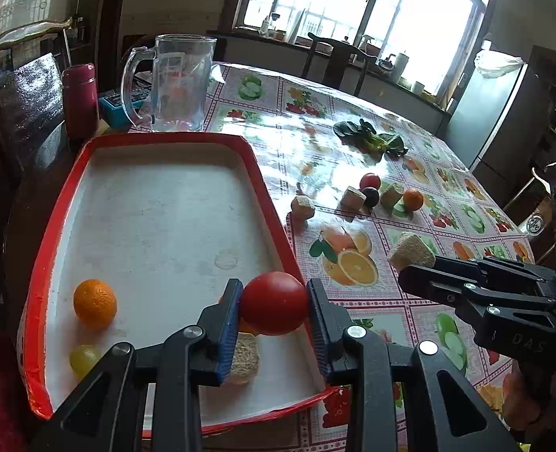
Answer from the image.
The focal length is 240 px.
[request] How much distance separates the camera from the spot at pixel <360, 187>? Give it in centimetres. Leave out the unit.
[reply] 33.7
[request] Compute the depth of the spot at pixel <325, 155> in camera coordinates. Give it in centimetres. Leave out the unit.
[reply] 38.8
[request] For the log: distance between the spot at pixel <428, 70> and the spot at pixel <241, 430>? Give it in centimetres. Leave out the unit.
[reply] 219.2
